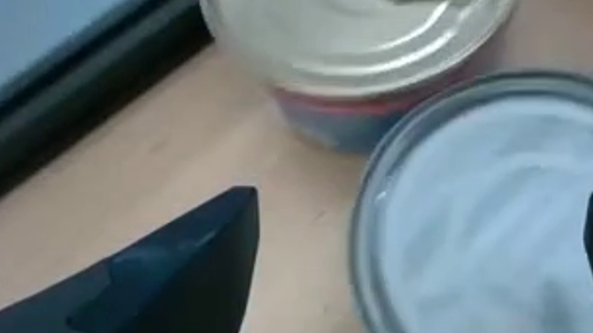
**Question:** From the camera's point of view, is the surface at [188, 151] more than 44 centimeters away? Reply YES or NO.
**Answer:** NO

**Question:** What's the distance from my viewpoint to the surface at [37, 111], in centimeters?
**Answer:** 19

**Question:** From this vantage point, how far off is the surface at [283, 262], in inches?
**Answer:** 7

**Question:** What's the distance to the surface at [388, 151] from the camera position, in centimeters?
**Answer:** 15

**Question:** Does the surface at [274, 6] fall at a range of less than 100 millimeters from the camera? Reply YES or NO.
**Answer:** NO

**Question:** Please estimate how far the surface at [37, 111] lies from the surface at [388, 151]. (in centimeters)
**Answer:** 11

